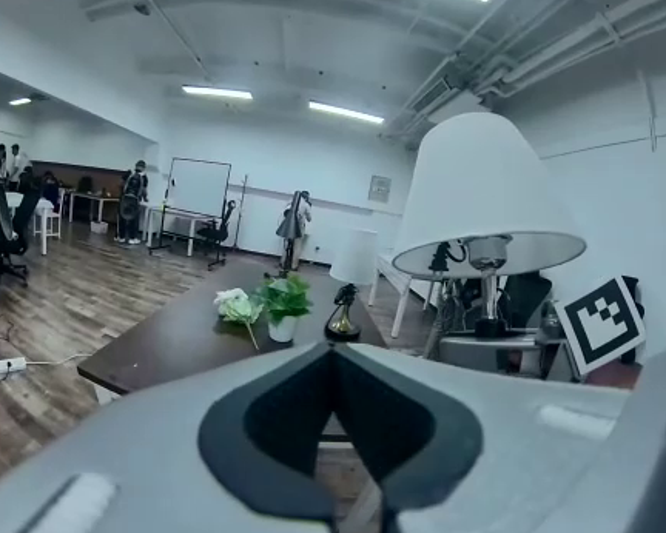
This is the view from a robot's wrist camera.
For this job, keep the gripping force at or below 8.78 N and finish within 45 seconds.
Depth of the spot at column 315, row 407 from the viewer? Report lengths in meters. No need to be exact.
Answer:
Roughly 0.1 metres.
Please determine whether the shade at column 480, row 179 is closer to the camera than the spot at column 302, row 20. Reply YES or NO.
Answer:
YES.
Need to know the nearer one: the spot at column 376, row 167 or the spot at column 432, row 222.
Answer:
The spot at column 432, row 222.
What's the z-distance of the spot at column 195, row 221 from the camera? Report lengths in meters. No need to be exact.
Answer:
Roughly 3.5 metres.
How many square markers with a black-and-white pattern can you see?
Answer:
There is one square black-and-white marker.
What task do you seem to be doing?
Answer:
Arranging or handling items on a table
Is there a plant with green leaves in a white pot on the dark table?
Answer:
Yes, a green leafy plant in a white pot is on the dark table.
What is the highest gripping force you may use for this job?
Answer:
The highest gripping force allowed is 8.78 N.
